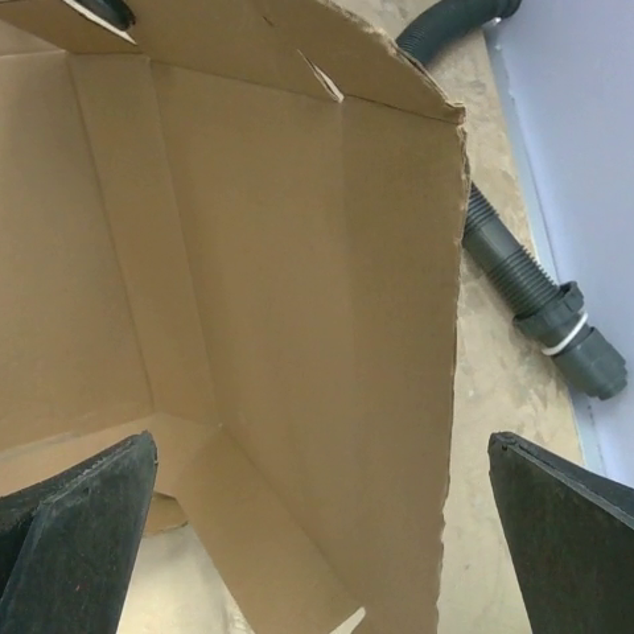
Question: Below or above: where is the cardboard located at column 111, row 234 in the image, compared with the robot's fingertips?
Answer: above

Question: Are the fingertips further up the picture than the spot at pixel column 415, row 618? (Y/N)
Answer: Y

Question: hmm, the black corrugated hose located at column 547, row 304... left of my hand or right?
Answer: right

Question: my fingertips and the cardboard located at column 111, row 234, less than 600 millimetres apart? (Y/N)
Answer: Y

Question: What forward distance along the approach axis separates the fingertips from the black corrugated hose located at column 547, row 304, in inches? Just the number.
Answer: 11.8

